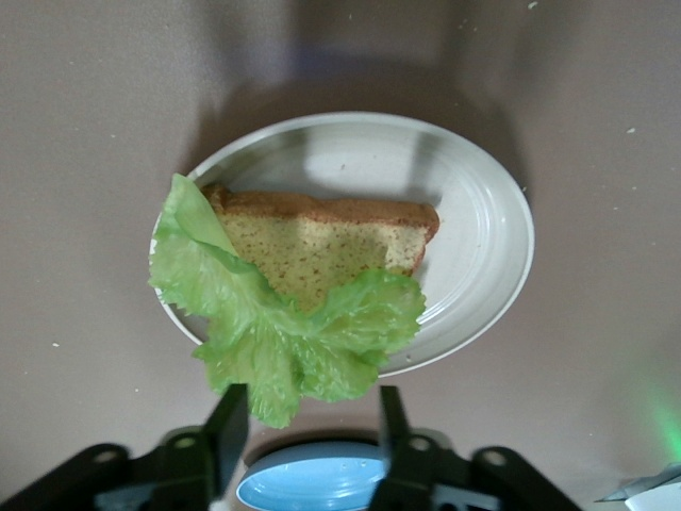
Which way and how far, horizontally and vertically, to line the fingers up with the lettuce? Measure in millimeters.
left 17 mm, up 11 mm
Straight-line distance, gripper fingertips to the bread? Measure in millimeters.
about 75 mm
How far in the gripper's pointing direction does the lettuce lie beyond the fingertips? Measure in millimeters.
about 51 mm
